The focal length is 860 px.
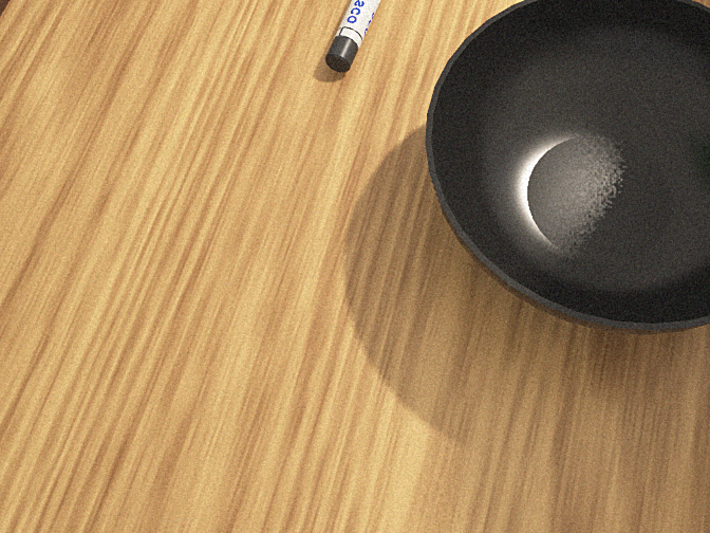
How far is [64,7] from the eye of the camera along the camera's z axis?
1.703 ft

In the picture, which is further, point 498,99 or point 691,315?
point 498,99

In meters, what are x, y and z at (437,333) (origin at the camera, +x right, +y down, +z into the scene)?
(0.041, 0.034, 0.427)

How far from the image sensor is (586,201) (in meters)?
0.450

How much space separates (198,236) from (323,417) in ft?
0.389

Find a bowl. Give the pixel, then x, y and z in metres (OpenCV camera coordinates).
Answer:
(628, 162), at (0.148, -0.056, 0.459)

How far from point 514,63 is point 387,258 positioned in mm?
125

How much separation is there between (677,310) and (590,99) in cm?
13.3

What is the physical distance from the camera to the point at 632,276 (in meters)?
0.430

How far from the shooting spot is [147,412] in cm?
41.5

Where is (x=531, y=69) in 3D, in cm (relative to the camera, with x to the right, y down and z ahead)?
(9.6, -10.7, 46.2)

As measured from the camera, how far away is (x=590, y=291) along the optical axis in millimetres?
424

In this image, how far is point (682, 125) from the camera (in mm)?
459

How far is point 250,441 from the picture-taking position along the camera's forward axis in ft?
1.338

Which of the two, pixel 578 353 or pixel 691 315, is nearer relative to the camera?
pixel 691 315

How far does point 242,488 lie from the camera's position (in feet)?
1.309

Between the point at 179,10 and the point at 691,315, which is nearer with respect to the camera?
the point at 691,315

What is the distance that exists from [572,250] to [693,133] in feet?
0.313
